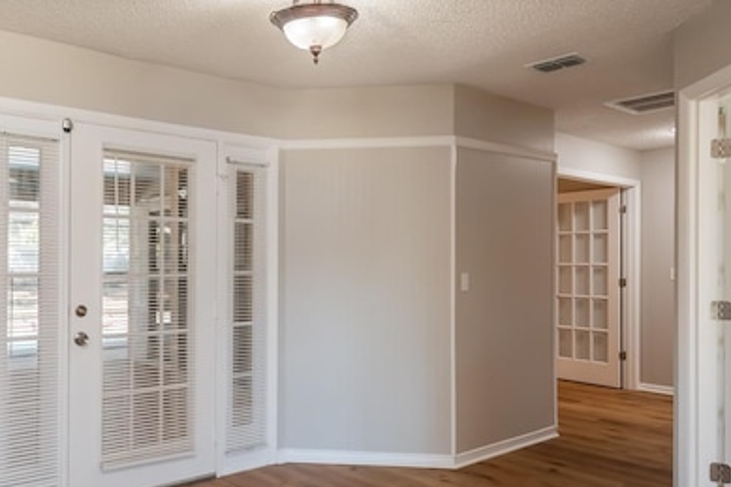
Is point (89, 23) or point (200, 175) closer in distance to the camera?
point (89, 23)

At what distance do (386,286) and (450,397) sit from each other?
842mm

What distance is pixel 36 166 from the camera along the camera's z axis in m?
3.04

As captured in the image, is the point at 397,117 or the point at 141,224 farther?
the point at 397,117

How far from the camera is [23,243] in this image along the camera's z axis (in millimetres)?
2983

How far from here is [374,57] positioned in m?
3.61

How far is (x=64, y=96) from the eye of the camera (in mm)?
3151

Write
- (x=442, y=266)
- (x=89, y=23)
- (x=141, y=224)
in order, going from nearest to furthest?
(x=89, y=23), (x=141, y=224), (x=442, y=266)

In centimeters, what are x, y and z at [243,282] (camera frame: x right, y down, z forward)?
(-81, 26, 394)

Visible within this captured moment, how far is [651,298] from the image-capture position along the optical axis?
6.82 m

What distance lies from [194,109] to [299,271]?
4.10 ft

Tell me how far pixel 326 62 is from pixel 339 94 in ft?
1.70

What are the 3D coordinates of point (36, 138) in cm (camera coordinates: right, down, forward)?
(-171, -55, 303)

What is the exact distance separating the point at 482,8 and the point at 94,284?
2428 millimetres

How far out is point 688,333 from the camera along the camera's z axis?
311 cm

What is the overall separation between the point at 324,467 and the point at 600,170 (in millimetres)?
4112

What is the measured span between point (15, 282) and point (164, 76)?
4.83 ft

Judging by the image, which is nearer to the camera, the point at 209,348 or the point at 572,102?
the point at 209,348

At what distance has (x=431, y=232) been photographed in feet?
13.6

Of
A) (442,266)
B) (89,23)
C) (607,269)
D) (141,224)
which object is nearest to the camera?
(89,23)

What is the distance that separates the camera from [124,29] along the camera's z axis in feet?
9.87

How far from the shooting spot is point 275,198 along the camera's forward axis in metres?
4.07

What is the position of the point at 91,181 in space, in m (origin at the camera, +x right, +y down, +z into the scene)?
(-1.51, -0.34, 3.23)
